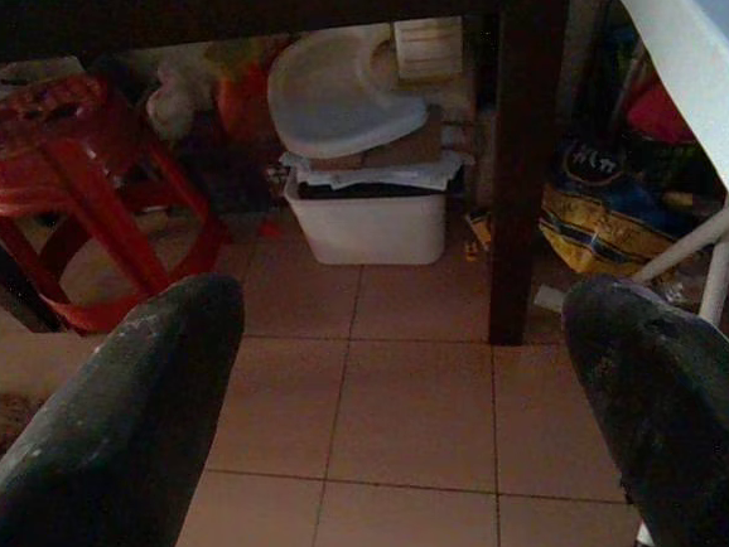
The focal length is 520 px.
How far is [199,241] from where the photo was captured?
106.9 cm

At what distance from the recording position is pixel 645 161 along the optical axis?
88.9 centimetres

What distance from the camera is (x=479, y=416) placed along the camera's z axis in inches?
33.91

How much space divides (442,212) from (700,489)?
3.050ft

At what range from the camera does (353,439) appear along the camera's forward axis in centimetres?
87.4

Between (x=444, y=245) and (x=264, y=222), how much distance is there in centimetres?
44.2

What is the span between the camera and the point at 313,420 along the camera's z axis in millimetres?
907

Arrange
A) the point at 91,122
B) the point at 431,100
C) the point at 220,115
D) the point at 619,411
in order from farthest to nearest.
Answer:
the point at 220,115 > the point at 431,100 > the point at 91,122 > the point at 619,411

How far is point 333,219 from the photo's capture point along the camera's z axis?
100.3 centimetres

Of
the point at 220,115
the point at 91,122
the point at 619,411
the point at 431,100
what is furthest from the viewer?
the point at 220,115

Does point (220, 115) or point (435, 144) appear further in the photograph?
point (220, 115)

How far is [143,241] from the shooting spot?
0.926 metres

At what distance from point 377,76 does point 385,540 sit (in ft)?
2.762

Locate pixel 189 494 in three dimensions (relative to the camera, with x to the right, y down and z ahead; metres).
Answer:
(-0.026, 0.033, 0.079)

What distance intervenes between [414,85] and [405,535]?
0.797 meters

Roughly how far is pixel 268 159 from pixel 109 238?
0.422m

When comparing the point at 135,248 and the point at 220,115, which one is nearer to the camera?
the point at 135,248

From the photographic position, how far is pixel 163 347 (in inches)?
2.74

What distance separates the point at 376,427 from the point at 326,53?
795 mm

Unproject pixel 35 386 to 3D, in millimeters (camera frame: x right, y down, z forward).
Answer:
(-662, 228, 1054)

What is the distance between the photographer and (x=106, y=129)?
851 mm

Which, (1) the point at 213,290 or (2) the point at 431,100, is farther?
(2) the point at 431,100

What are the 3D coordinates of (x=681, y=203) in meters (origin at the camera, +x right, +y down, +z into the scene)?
(0.499, -0.110, 0.800)
